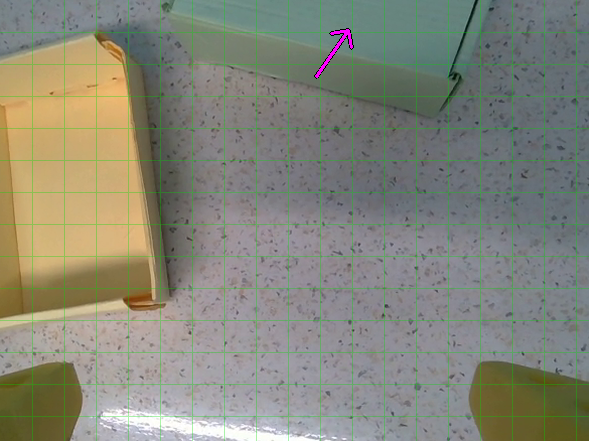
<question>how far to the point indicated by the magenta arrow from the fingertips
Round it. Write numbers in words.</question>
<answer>sixteen centimetres</answer>
